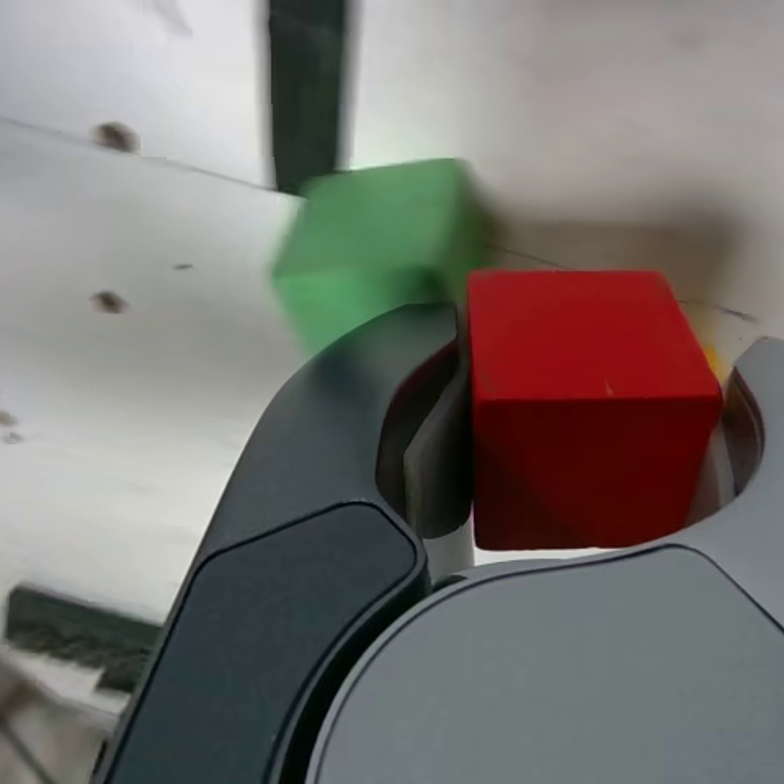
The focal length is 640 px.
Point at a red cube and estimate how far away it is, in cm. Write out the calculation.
Location: (596, 400)
Edges: (472, 411), (720, 404)
Size in the image = √((720 - 472)² + (411 - 404)²) = 248 px
Physical size ≈ 3.6 cm
Distance from the camera = focal length · physical size / size in the image = 640 · 3.6 / 248 = 9.3 cm
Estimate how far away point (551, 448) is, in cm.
9.8
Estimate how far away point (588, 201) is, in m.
0.160
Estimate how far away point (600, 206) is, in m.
0.161
